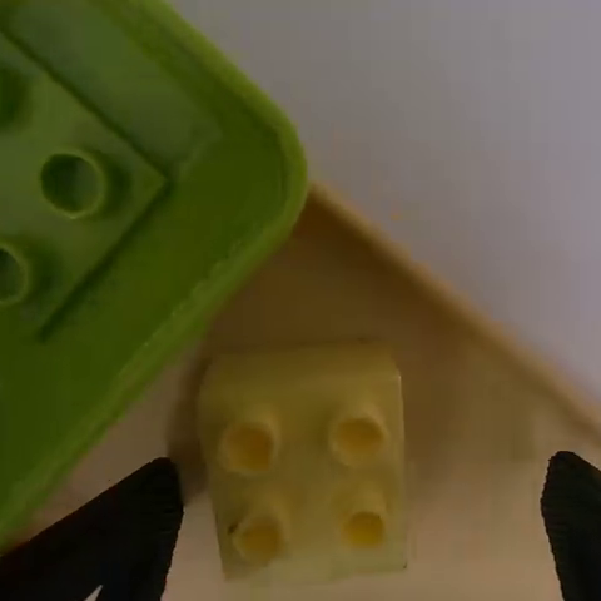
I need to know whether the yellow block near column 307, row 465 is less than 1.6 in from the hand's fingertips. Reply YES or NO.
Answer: YES.
